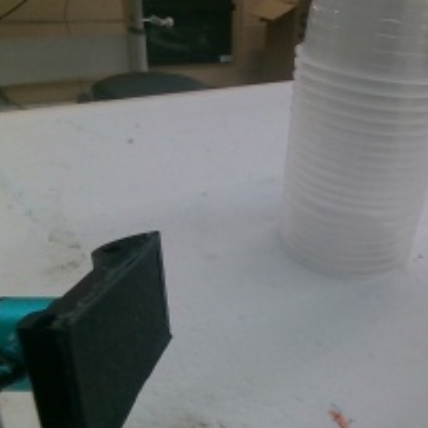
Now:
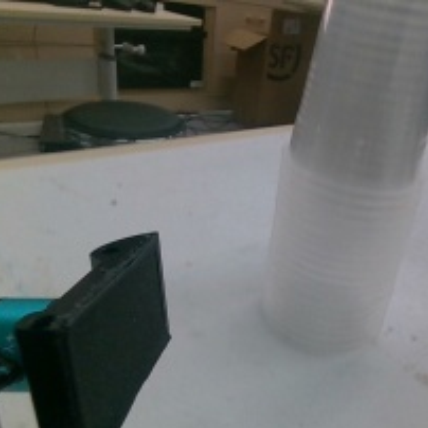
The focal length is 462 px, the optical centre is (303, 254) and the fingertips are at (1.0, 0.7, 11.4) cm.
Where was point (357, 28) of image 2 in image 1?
out of view
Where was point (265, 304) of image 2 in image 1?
[283, 231]
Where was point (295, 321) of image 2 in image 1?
[314, 247]
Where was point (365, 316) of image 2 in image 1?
[391, 243]
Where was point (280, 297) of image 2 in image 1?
[298, 226]
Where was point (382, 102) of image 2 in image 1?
out of view
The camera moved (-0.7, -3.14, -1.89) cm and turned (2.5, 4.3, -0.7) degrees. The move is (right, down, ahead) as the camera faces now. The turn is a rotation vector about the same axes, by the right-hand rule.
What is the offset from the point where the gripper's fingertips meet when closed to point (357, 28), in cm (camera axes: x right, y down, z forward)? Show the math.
Match in image 1: out of view, so can't triangulate
Estimated depth ≈ 17.5 cm
Right of the camera = (x - centre x) · depth / focal length = (357 - 303) · 17.5 / 462 = 2.0 cm
Down from the camera = (y - centre y) · depth / focal length = (28 - 254) · 17.5 / 462 = -8.6 cm
From the fingertips = (right, down, depth) - fingertips = (2.0, -8.6, 17.5) - (1.0, 0.7, 11.4) = (1.0, -9.3, 6.1) cm
Would closing now pinch that exact spot? no
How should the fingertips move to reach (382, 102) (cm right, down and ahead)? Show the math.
Match in image 1: out of view, so can't triangulate
Estimated depth ≈ 18.4 cm
Right of the camera = (x - centre x) · depth / focal length = (382 - 303) · 18.4 / 462 = 3.1 cm
Down from the camera = (y - centre y) · depth / focal length = (102 - 254) · 18.4 / 462 = -6.1 cm
From the fingertips = (right, down, depth) - fingertips = (3.1, -6.1, 18.4) - (1.0, 0.7, 11.4) = (2.1, -6.8, 7.0) cm
Would closing now pinch that exact spot? no
